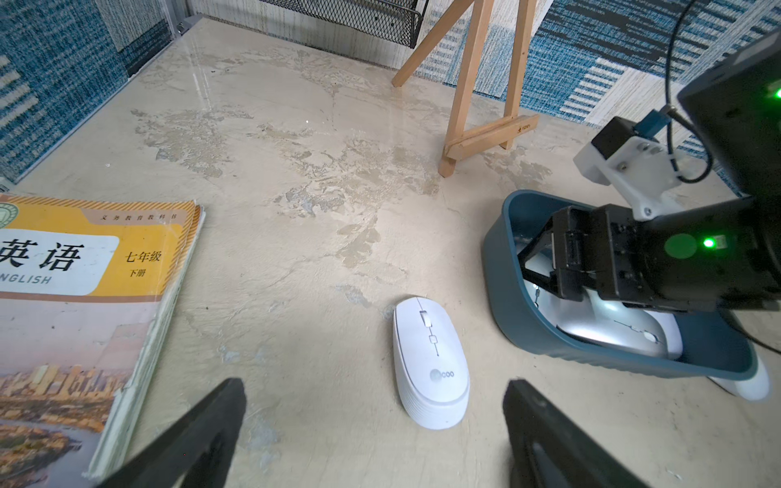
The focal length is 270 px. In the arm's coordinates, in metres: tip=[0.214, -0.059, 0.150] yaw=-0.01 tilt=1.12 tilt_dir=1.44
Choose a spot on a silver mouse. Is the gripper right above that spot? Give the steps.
Silver mouse: at (608, 325)
Spot straight below the gripper: (333, 423)
Gap right in the picture: about 0.259 m
Gap up in the picture: about 0.078 m
Picture right, in the arm's axes = (cos(yaw), sin(yaw)) = (cos(-0.01), sin(-0.01)) = (1.000, -0.010)
Picture up, in the arm's axes = (-sin(yaw), cos(yaw)) = (0.010, 1.000)
Move = gap right * picture right + gap up * picture up = 0.259 * (1.000, -0.010) + 0.078 * (0.010, 1.000) = (0.260, 0.075) m
Goal = tip + move = (0.214, -0.059) + (0.260, 0.075) = (0.474, 0.016) m
Length of the move = sqrt(0.260^2 + 0.075^2) = 0.271 m
Lined up (within 0.02 m)? 0.271 >= 0.02, so no
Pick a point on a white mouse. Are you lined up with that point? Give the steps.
White mouse: at (431, 362)
Spot straight below the gripper: (333, 423)
Gap right in the picture: about 0.069 m
Gap up in the picture: about 0.036 m
Picture right, in the arm's axes = (cos(yaw), sin(yaw)) = (cos(-0.01), sin(-0.01)) = (1.000, -0.010)
Picture up, in the arm's axes = (-sin(yaw), cos(yaw)) = (0.010, 1.000)
Move = gap right * picture right + gap up * picture up = 0.069 * (1.000, -0.010) + 0.036 * (0.010, 1.000) = (0.069, 0.035) m
Goal = tip + move = (0.214, -0.059) + (0.069, 0.035) = (0.283, -0.024) m
Length of the move = sqrt(0.069^2 + 0.035^2) = 0.077 m
Lined up (within 0.02 m)? 0.077 >= 0.02, so no
